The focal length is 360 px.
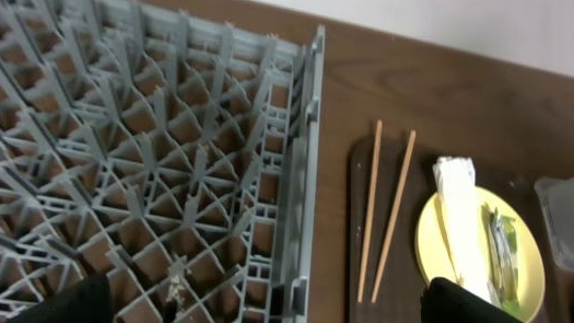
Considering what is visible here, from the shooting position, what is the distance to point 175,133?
42.5cm

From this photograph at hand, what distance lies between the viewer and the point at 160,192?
0.391 m

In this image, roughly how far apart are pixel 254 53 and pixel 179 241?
272 mm

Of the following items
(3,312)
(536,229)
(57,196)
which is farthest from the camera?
(536,229)

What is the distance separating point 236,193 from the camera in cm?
41.0

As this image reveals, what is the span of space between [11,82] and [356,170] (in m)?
0.418

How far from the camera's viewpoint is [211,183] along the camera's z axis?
409 millimetres

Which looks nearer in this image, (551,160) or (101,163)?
(101,163)

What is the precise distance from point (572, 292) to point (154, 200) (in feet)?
1.862

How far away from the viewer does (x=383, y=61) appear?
0.583 m

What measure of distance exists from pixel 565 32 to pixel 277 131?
1.713 feet

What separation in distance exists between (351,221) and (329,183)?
5.6 cm

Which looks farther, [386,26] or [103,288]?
[386,26]

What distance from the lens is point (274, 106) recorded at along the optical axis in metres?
0.480

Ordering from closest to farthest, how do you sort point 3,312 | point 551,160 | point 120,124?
1. point 3,312
2. point 120,124
3. point 551,160

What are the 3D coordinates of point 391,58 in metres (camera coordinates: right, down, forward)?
(0.171, -0.168, 0.592)

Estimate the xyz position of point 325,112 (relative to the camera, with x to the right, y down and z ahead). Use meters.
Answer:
(0.054, -0.069, 0.509)

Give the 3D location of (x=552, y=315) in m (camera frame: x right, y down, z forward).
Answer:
(0.348, 0.202, 0.475)

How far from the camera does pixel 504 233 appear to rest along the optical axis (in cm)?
49.3

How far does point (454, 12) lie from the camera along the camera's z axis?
0.575 meters

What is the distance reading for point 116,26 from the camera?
1.484 ft

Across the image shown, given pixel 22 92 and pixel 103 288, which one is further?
pixel 22 92

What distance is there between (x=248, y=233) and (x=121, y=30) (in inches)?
12.17
